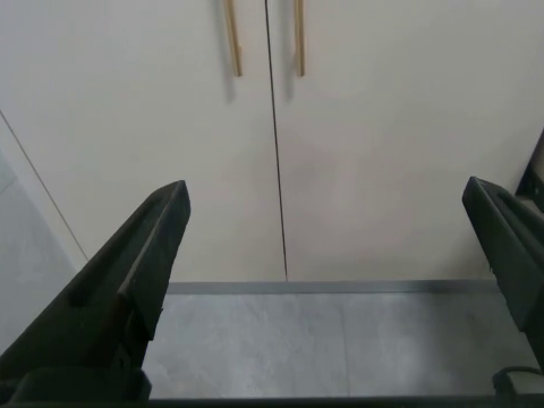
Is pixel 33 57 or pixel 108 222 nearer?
pixel 33 57

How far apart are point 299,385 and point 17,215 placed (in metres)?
0.609

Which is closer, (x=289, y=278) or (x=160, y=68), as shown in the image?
(x=160, y=68)

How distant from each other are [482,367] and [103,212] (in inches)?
32.03

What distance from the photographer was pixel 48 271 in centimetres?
72.2

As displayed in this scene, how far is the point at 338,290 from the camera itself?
88.2 centimetres

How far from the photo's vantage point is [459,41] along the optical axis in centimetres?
46.4

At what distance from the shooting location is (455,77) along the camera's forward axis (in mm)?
494

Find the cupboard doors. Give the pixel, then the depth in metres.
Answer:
[280,136], 0.574 metres

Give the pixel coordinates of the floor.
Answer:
[314, 340]

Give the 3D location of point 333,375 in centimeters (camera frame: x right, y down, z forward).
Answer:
(13.1, 35.8, 75.3)

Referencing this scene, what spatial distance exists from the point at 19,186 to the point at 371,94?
604 mm

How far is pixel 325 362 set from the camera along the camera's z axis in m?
0.773

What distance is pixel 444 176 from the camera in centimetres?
60.1

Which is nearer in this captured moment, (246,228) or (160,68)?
(160,68)

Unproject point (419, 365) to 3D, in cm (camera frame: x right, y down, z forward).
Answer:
(31.4, 34.1, 74.6)

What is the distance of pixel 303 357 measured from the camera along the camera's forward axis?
787 mm

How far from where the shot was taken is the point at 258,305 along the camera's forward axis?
0.884 m

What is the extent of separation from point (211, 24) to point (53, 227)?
1.635ft
